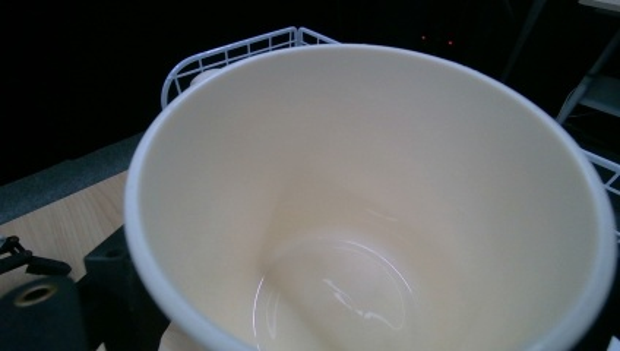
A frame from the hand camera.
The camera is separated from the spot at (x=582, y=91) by 1.380 meters.
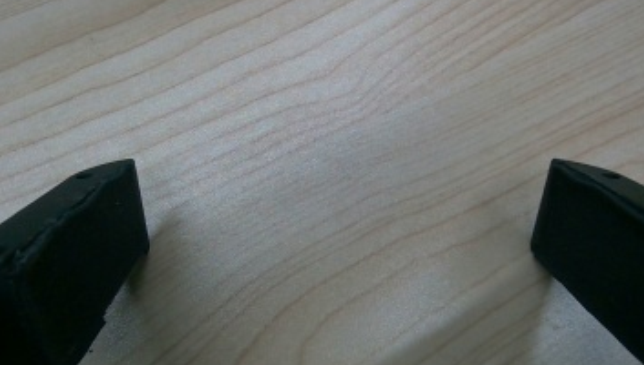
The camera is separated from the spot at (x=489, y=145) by 0.105 meters.
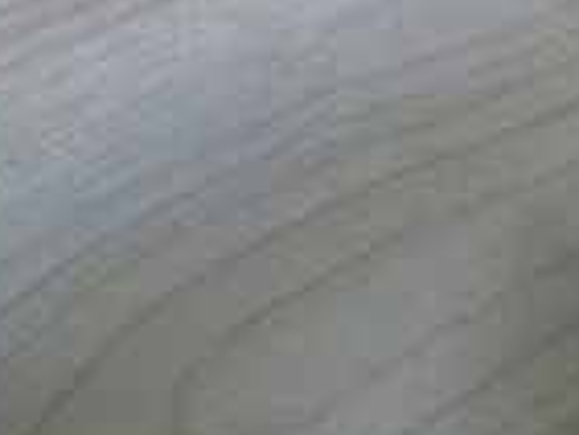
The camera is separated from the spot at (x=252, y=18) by 0.108 meters.
